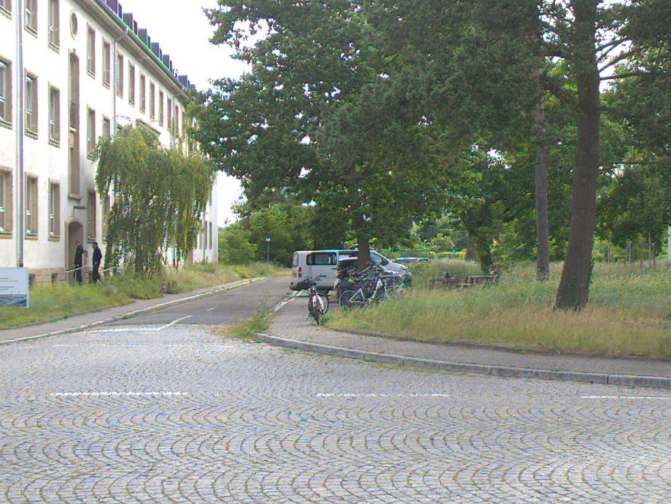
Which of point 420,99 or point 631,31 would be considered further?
point 631,31

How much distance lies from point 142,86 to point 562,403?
168 ft

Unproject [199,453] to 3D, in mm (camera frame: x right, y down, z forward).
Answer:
(-1053, 1484, 8180)

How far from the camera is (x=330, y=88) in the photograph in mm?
33842

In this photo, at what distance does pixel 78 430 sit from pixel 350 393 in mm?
3543

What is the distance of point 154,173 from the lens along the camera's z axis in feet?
150

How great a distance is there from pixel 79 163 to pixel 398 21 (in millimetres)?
26392

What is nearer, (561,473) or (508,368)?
(561,473)

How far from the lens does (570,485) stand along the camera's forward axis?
6.98 meters

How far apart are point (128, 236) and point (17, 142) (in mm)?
10473

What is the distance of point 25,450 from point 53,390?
13.1 feet

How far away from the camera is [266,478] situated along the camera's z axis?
24.1 feet

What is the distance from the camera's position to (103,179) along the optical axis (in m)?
45.4

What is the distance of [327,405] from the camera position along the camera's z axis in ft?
35.5

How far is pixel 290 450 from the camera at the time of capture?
8.23m

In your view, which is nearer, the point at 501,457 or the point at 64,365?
the point at 501,457

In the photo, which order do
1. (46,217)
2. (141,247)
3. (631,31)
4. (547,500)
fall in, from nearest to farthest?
(547,500), (631,31), (46,217), (141,247)

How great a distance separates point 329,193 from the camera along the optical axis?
39858 mm

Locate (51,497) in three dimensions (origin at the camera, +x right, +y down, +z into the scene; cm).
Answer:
(-181, 149, 677)

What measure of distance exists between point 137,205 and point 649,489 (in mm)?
42448

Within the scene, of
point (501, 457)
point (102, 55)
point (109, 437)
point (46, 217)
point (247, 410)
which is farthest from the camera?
point (102, 55)

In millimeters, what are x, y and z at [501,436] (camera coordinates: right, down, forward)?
(1405, 1487, 8872)

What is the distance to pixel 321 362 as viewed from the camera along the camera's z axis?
1612 cm
